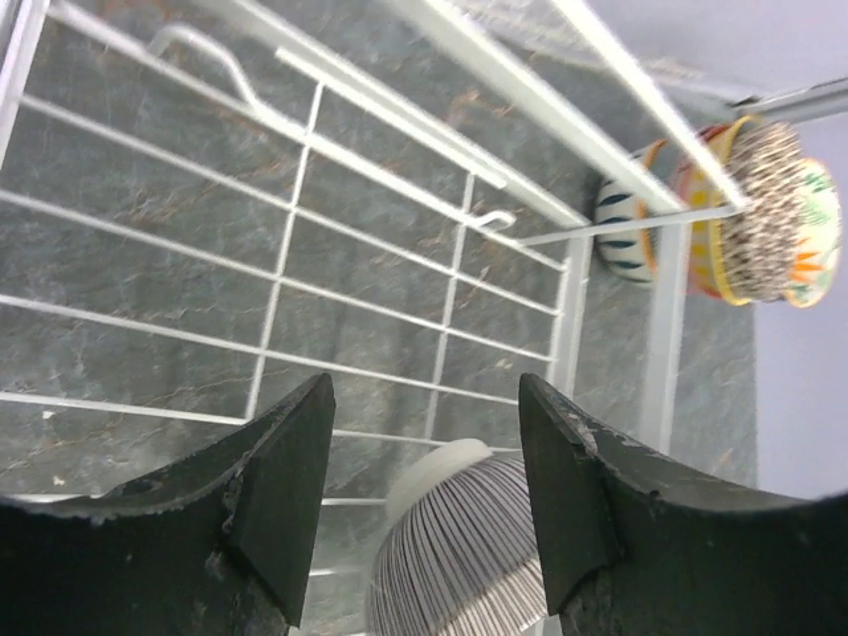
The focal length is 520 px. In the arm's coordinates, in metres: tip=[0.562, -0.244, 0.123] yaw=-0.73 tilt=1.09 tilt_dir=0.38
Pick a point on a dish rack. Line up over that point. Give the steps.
Dish rack: pixel (445, 27)
Going straight down, the gripper lands at: (270, 368)
Gap right in the image ≈ 0.007 m
Gap up in the image ≈ 0.107 m
Image right, in the arm's axes = (cos(yaw), sin(yaw)) = (cos(-0.73), sin(-0.73)) = (0.745, -0.667)
Image up, in the arm's axes = (-sin(yaw), cos(yaw)) = (0.667, 0.745)
Move = gap right * image right + gap up * image up = 0.007 * (0.745, -0.667) + 0.107 * (0.667, 0.745) = (0.077, 0.075) m
New position = tip + move = (0.562, -0.244) + (0.077, 0.075) = (0.639, -0.169) m
Length of the move = sqrt(0.077^2 + 0.075^2) = 0.107 m
Lined up already (within 0.02 m)? 0.107 >= 0.02, so no
